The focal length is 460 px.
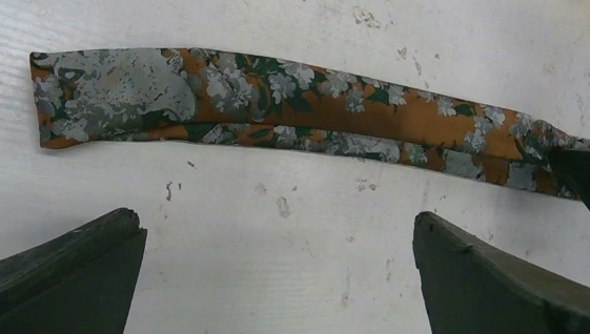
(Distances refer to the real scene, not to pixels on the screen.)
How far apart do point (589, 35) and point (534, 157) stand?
0.19 meters

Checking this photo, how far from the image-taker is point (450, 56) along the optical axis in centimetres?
31.5

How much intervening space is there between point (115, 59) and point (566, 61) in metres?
0.38

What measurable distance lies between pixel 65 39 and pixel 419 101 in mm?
193

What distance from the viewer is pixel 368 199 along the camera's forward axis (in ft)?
0.91

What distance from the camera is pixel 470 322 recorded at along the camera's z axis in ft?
0.33

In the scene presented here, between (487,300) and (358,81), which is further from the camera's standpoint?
(358,81)

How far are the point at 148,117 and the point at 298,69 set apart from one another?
0.08 metres

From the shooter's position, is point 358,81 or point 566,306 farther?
point 358,81

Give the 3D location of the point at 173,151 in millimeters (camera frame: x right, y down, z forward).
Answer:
(-56, -7, 210)

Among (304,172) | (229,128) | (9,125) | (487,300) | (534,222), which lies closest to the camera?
(487,300)

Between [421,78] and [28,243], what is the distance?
0.790ft

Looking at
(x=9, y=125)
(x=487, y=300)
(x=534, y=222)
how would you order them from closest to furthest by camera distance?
(x=487, y=300) → (x=9, y=125) → (x=534, y=222)

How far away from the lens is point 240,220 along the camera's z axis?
0.23 metres

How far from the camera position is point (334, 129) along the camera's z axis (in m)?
0.25

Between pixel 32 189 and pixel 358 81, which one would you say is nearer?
pixel 32 189

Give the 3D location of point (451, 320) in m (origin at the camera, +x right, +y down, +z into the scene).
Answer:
(0.039, 0.038, 0.114)

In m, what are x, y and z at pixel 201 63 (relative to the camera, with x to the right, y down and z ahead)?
(-0.043, -0.047, 0.207)

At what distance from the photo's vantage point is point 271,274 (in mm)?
241

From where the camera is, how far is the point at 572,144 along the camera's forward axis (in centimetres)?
35.5

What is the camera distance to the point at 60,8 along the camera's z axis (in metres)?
0.18

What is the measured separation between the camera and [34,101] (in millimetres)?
178

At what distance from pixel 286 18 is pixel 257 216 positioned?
4.17 inches
